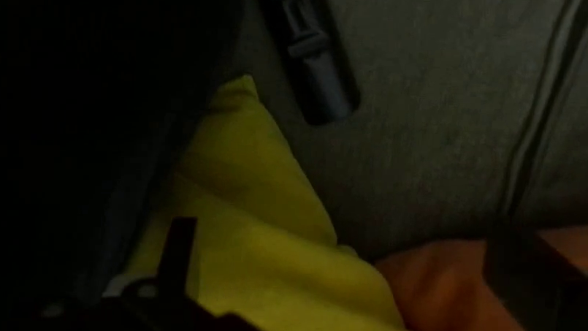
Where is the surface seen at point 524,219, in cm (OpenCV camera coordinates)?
(19.8, 4.7, 48.5)

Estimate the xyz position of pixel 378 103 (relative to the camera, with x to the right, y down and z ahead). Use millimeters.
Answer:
(67, -50, 436)

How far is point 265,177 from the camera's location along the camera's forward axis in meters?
0.396

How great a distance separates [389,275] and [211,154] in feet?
0.668

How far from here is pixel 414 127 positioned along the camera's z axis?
1.461 ft

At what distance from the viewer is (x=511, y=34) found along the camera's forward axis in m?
0.420

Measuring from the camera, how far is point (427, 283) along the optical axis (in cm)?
47.6

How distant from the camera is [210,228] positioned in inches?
13.07

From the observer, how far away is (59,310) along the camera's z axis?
103mm

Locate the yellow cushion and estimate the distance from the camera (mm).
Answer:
(270, 265), 333 mm

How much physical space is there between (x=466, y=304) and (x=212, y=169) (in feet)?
0.818

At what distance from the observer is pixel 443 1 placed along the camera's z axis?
1.332 feet

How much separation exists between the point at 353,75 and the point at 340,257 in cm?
14.0

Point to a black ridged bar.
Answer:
(296, 9)

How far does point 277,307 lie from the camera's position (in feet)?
1.041

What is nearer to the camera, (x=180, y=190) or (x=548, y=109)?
(x=180, y=190)

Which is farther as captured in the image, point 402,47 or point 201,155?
point 402,47

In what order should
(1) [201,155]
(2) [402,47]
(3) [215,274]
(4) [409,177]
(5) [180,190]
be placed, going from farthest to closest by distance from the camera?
(4) [409,177]
(2) [402,47]
(1) [201,155]
(5) [180,190]
(3) [215,274]

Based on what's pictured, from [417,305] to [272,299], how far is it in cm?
20.6
